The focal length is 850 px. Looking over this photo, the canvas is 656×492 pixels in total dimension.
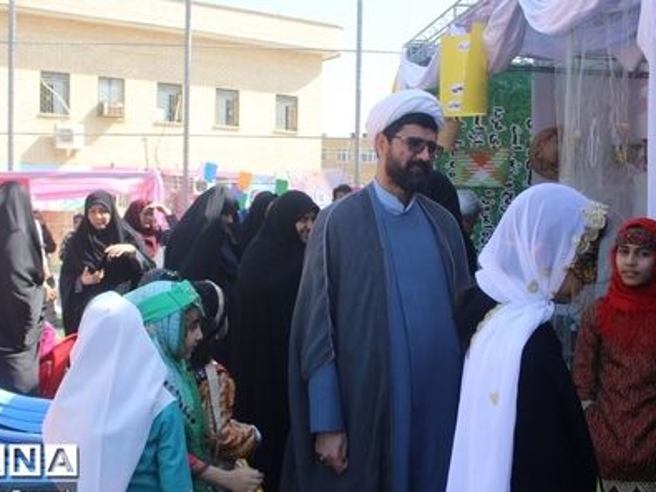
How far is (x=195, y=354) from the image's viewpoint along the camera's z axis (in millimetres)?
2428

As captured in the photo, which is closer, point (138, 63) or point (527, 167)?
point (527, 167)

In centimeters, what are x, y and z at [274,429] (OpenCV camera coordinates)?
(-23, 80, 366)

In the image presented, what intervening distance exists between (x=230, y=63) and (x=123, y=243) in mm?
13617

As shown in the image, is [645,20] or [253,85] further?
[253,85]

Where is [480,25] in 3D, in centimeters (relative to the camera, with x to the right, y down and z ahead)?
(92, -132, 513)

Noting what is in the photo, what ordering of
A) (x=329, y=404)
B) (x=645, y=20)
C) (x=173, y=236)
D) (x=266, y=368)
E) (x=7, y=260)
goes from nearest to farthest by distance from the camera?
(x=329, y=404)
(x=645, y=20)
(x=266, y=368)
(x=7, y=260)
(x=173, y=236)

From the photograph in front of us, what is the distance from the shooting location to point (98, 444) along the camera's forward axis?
1.99m

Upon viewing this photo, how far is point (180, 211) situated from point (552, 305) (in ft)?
28.4

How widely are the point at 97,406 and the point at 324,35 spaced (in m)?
19.7

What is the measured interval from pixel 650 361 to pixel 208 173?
9.80 m

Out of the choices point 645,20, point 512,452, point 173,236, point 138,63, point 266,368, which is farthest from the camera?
point 138,63

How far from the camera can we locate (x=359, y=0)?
9413 millimetres

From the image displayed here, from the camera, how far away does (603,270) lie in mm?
4840

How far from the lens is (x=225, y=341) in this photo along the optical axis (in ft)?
14.7

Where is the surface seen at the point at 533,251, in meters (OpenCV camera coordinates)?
(0.47, 0.01, 1.92)

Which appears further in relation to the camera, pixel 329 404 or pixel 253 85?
pixel 253 85

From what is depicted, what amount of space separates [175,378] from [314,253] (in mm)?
555

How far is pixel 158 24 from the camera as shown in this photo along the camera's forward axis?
1745 cm

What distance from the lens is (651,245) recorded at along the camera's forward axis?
8.74ft

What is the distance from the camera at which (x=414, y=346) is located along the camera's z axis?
242cm

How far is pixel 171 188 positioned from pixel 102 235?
6.75 m

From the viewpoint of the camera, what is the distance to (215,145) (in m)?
18.7
